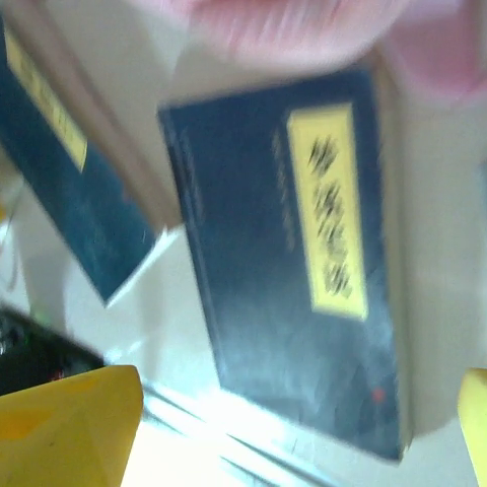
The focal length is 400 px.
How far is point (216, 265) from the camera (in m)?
0.23
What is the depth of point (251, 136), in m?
0.19
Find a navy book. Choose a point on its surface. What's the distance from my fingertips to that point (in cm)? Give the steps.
Where the fingertips would meet: pixel (302, 386), depth ~ 9.4 cm
Navy book: pixel (288, 254), depth ~ 19.7 cm
Ahead = object depth - fingertip depth = 19.7 - 9.4 = 10.3 cm
Right of the fingertips ~ -0.5 cm
Down from the fingertips ~ -2.8 cm
Total distance = sqrt(ahead**2 + right**2 + down**2) = sqrt(10.3**2 + (-0.5)**2 + (-2.8)**2) = 10.7 cm
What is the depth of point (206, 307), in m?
0.25
